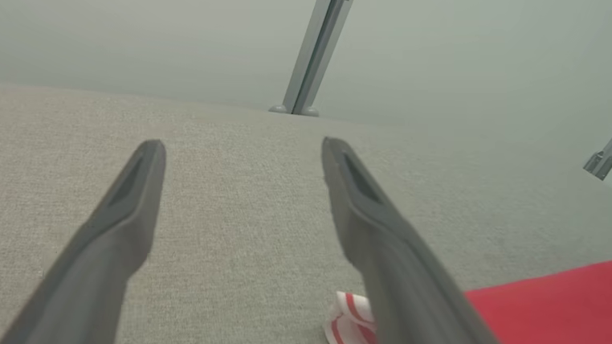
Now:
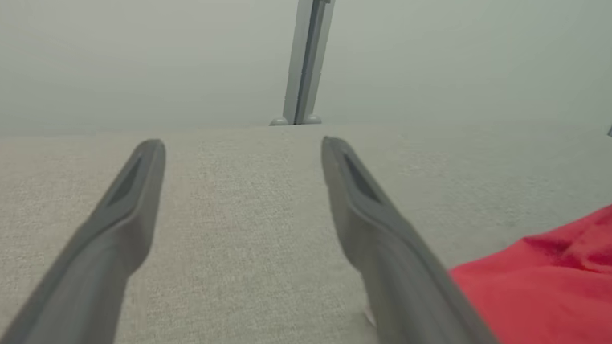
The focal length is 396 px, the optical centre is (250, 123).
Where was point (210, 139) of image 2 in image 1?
[221, 116]
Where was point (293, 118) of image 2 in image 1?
[292, 107]
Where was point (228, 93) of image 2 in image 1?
[234, 73]
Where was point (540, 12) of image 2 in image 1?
[544, 44]
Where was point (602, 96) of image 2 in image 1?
[583, 134]
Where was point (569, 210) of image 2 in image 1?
[551, 235]
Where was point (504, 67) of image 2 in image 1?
[500, 90]
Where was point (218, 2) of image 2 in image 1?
out of view
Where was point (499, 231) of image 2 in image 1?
[488, 245]
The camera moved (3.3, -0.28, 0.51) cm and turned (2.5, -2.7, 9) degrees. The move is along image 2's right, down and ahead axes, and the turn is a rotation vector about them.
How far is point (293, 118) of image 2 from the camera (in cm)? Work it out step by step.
Same point in image 1: (292, 107)
Lens distortion: small
Corrected for the turn = (292, 107) rotated by (-2.5, 2.7, -9) degrees = (309, 116)
Disparity in x = 309 - 293 = 16 px
Pixels from centre = 309 - 250 = 59 px
Depth = (focal length * move right - pixels from centre * move ahead) / disparity = (396 * 3.3 - 59 * 0.51) / 16 = (1306.8 - 30.09) / 16 = 1276.71 / 16 = 79.8 cm
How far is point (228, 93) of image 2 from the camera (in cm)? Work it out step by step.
Same point in image 1: (234, 73)
Lens distortion: small
Corrected for the turn = (234, 73) rotated by (-2.5, 2.7, -9) degrees = (246, 92)
Disparity in x = 246 - 228 = 18 px
Pixels from centre = 246 - 250 = -4 px
Depth = (focal length * move right - pixels from centre * move ahead) / disparity = (396 * 3.3 - (-4) * 0.51) / 18 = (1306.8 - (-2.04)) / 18 = 1308.84 / 18 = 72.7 cm
